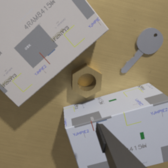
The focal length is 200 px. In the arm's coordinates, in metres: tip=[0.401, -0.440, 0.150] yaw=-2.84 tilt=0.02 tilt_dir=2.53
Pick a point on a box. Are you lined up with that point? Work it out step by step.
Box: at (25, 40)
Spot straight below the gripper: (50, 86)
Error right in the image ≈ -0.022 m
Error up in the image ≈ 0.058 m
Image right, in the arm's axes = (cos(yaw), sin(yaw)) = (cos(-2.84), sin(-2.84)) = (-0.955, -0.297)
Image up, in the arm's axes = (-sin(yaw), cos(yaw)) = (0.297, -0.955)
Move = error right × image right + error up × image up = -0.022 × (-0.955, -0.297) + 0.058 × (0.297, -0.955) = (0.038, -0.049) m
New position = tip + move = (0.401, -0.440) + (0.038, -0.049) = (0.439, -0.489) m
Distance to move = √(0.038² + (-0.049)²) = 0.062 m
Lined up (within 0.02 m)? 0.062 ≥ 0.02, so no
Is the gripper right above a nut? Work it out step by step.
Nut: at (90, 87)
Spot straight below the gripper: (50, 86)
Error right in the image ≈ 0.046 m
Error up in the image ≈ 0.003 m
Image right, in the arm's axes = (cos(yaw), sin(yaw)) = (cos(-2.84), sin(-2.84)) = (-0.955, -0.297)
Image up, in the arm's axes = (-sin(yaw), cos(yaw)) = (0.297, -0.955)
Move = error right × image right + error up × image up = 0.046 × (-0.955, -0.297) + 0.003 × (0.297, -0.955) = (-0.043, -0.017) m
New position = tip + move = (0.401, -0.440) + (-0.043, -0.017) = (0.358, -0.457) m
Distance to move = √((-0.043)² + (-0.017)²) = 0.046 m
Lined up (within 0.02 m)? 0.046 ≥ 0.02, so no
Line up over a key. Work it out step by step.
Key: at (144, 45)
Spot straight below the gripper: (50, 86)
Error right in the image ≈ 0.104 m
Error up in the image ≈ 0.050 m
Image right, in the arm's axes = (cos(yaw), sin(yaw)) = (cos(-2.84), sin(-2.84)) = (-0.955, -0.297)
Image up, in the arm's axes = (-sin(yaw), cos(yaw)) = (0.297, -0.955)
Move = error right × image right + error up × image up = 0.104 × (-0.955, -0.297) + 0.050 × (0.297, -0.955) = (-0.084, -0.079) m
New position = tip + move = (0.401, -0.440) + (-0.084, -0.079) = (0.317, -0.519) m
Distance to move = √((-0.084)² + (-0.079)²) = 0.115 m
Lined up to begin with (within 0.02 m)? 0.115 ≥ 0.02, so no
